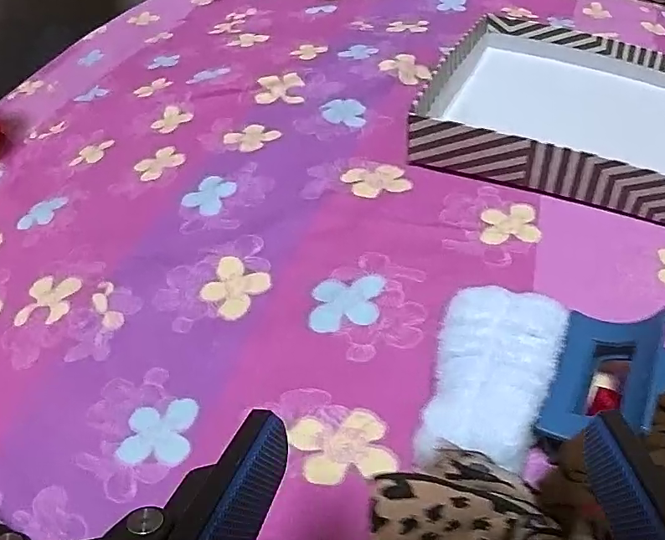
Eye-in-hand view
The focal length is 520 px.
Can you see the white fluffy clip? Yes
Give the pixel coordinates of the leopard bow. Not visible? Then just say "N/A". (435, 537)
How far does the point at (332, 171) sit from the point at (428, 105)? Answer in cm. About 7.9 cm
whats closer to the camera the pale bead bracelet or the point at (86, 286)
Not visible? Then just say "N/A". N/A
